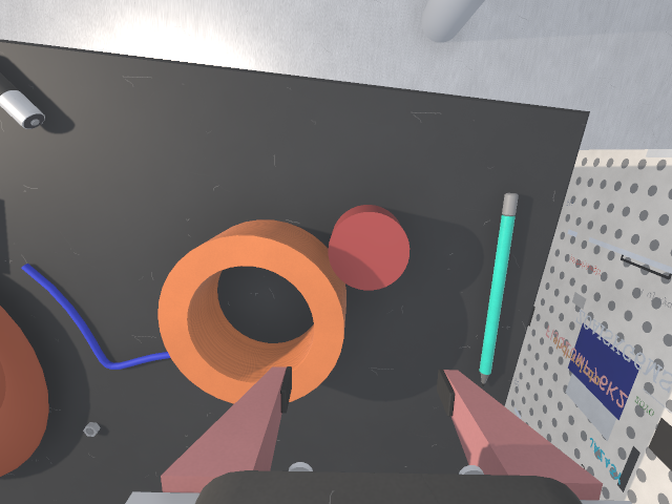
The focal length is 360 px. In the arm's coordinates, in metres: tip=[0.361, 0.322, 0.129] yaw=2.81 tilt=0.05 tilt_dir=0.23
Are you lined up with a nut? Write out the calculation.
Nut: pixel (91, 428)
Where the gripper would land: (361, 286)
Gap right in the picture ≈ -0.214 m
Gap up in the picture ≈ -0.139 m
Picture right, in the arm's axes = (cos(yaw), sin(yaw)) = (cos(2.81), sin(2.81)) = (-0.946, 0.326)
Picture up, in the arm's axes = (-sin(yaw), cos(yaw)) = (-0.326, -0.946)
Move = gap right · picture right + gap up · picture up = -0.214 · (-0.946, 0.326) + (-0.139) · (-0.326, -0.946) = (0.248, 0.062) m
Goal = tip + move = (0.361, 0.322) + (0.248, 0.062) = (0.609, 0.384) m
Length of the move = √(0.248² + 0.062²) = 0.256 m
Lined up (within 0.02 m)? 0.256 ≥ 0.02, so no
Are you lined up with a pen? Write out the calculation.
Pen: pixel (498, 284)
Where the gripper would land: (361, 286)
Gap right in the picture ≈ 0.091 m
Gap up in the picture ≈ -0.004 m
Picture right, in the arm's axes = (cos(yaw), sin(yaw)) = (cos(2.81), sin(2.81)) = (-0.946, 0.326)
Picture up, in the arm's axes = (-sin(yaw), cos(yaw)) = (-0.326, -0.946)
Move = gap right · picture right + gap up · picture up = 0.091 · (-0.946, 0.326) + (-0.004) · (-0.326, -0.946) = (-0.085, 0.033) m
Goal = tip + move = (0.361, 0.322) + (-0.085, 0.033) = (0.276, 0.355) m
Length of the move = √((-0.085)² + 0.033²) = 0.091 m
Lined up (within 0.02 m)? 0.091 ≥ 0.02, so no
